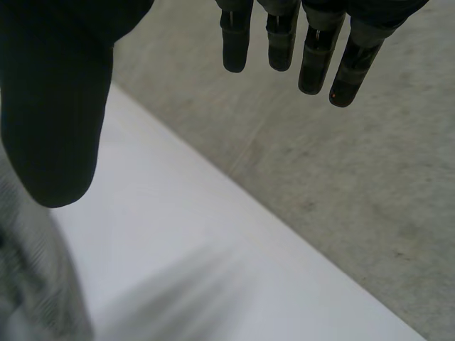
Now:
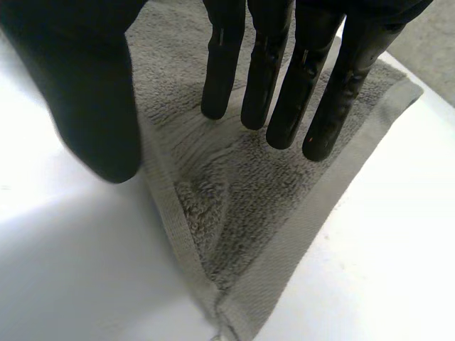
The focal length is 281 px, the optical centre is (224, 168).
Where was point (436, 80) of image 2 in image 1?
[289, 218]
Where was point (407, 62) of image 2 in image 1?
[265, 203]
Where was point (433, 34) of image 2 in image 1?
[278, 182]
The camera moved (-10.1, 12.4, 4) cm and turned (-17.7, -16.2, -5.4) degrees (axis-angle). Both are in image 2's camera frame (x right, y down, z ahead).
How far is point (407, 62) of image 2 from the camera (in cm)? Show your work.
Match in image 1: (265, 203)
Lens distortion: small
Without the rotation = (265, 203) rotated by (17.7, 16.2, 5.4) degrees = (354, 122)
Parallax in y = 122 - 62 = 60 px
Pixels from centre = 122 - 168 = -46 px
Depth = (focal length * move down - pixels from centre * move ahead) / parallax = (281 * 12.4 - (-46) * 4) / 60 = (3484.4 - (-184)) / 60 = 3668.4 / 60 = 61.1 cm
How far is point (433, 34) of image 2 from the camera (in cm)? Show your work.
Match in image 1: (278, 182)
Lens distortion: small
Without the rotation = (278, 182) rotated by (17.7, 16.2, 5.4) degrees = (374, 100)
Parallax in y = 100 - 34 = 66 px
Pixels from centre = 100 - 168 = -68 px
Depth = (focal length * move down - pixels from centre * move ahead) / parallax = (281 * 12.4 - (-68) * 4) / 66 = (3484.4 - (-272)) / 66 = 3756.4 / 66 = 56.9 cm
